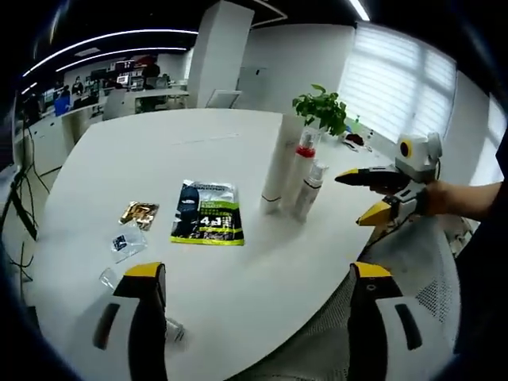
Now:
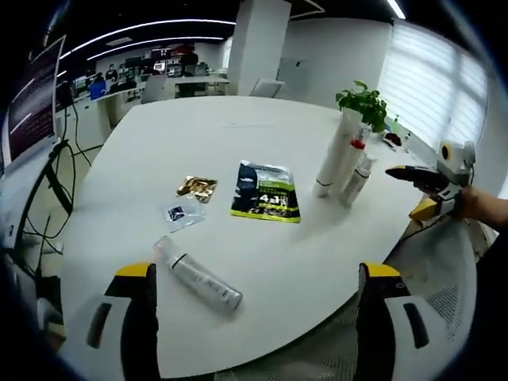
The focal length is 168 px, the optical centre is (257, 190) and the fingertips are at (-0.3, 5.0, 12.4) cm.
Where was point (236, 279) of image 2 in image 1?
[180, 308]
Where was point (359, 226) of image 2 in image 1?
[313, 239]
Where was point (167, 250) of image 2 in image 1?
[111, 283]
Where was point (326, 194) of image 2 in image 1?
[276, 209]
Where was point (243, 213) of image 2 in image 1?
[183, 239]
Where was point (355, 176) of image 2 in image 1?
[304, 187]
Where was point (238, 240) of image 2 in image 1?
[179, 269]
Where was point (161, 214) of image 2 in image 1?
[106, 244]
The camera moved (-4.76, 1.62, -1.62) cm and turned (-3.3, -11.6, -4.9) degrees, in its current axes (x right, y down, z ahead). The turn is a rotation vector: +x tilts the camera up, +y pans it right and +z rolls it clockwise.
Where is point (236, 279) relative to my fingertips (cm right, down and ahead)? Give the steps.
In image 1: (180, 308)
Lens distortion: too large to triangulate
Estimated depth ≈ 19.2 cm
Right of the camera ≈ -2.7 cm
Down from the camera ≈ 11.3 cm
Offset = (right, down, depth) − fingertips = (-2.7, 11.3, 19.2) − (-0.3, 5.0, 12.4) = (-2.4, 6.3, 6.8) cm
Between the fingers? no
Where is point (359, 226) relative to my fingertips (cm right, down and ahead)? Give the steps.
In image 1: (313, 239)
Lens distortion: too large to triangulate
Estimated depth ≈ 29.0 cm
Right of the camera ≈ 20.5 cm
Down from the camera ≈ 7.4 cm
Offset = (right, down, depth) − fingertips = (20.5, 7.4, 29.0) − (-0.3, 5.0, 12.4) = (20.8, 2.4, 16.6) cm
Between the fingers? no
